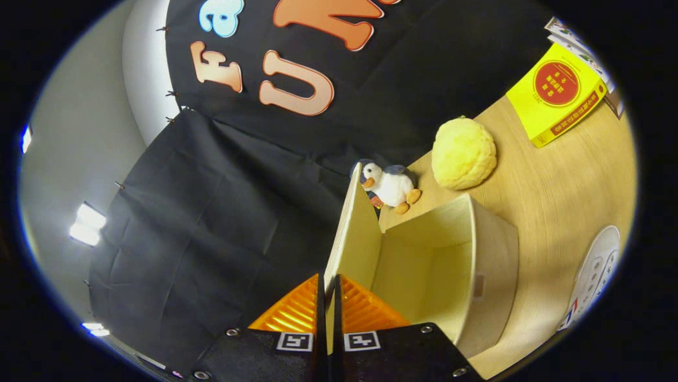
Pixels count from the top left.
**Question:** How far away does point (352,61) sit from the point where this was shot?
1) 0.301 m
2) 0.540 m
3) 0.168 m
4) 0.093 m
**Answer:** 2) 0.540 m

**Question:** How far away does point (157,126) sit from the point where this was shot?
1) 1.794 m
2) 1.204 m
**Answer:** 2) 1.204 m

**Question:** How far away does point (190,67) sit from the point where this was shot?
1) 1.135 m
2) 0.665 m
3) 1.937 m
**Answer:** 2) 0.665 m

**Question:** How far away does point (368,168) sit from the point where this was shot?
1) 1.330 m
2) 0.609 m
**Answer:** 2) 0.609 m

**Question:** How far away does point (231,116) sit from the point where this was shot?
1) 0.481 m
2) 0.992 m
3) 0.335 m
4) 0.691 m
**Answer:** 2) 0.992 m

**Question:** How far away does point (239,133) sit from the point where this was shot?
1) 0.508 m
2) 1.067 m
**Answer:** 2) 1.067 m

